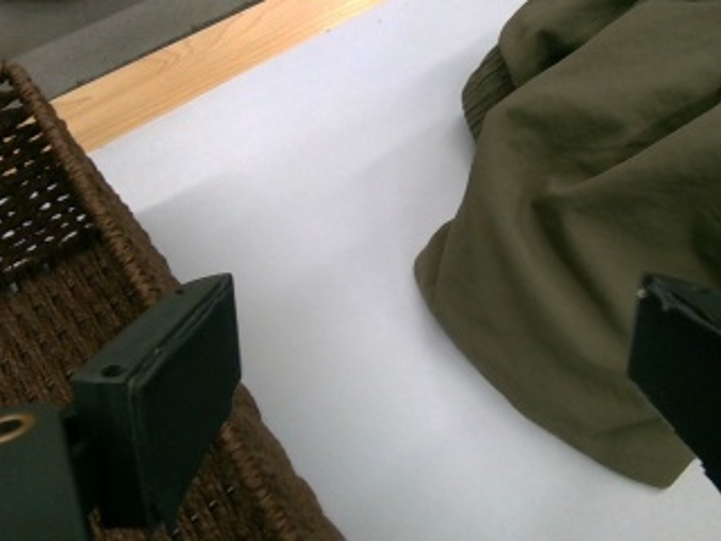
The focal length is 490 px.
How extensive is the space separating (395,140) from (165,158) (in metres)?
0.16

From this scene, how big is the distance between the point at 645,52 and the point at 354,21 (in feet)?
0.88

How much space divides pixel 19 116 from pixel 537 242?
0.25 metres

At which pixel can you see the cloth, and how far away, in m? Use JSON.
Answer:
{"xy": [625, 190], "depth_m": 0.190}

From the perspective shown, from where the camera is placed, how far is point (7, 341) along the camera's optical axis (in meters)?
0.28

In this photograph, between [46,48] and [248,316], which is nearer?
[248,316]

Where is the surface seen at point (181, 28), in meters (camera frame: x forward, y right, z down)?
(1.348, -0.490, -0.665)

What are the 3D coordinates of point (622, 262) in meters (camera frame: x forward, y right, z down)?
(0.201, 0.111, -0.003)

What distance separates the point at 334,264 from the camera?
29.9 centimetres

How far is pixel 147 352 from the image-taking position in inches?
2.72

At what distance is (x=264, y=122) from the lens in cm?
35.8

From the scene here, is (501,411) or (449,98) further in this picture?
(449,98)

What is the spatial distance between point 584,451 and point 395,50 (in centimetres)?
32.0

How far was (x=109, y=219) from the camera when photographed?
6.97 inches

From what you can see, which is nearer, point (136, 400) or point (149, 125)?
point (136, 400)

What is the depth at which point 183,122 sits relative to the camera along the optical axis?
360mm

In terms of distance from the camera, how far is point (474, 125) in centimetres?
31.5

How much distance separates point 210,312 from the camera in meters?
0.09

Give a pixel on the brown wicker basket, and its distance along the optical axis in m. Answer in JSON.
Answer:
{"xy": [5, 260], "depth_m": 0.286}
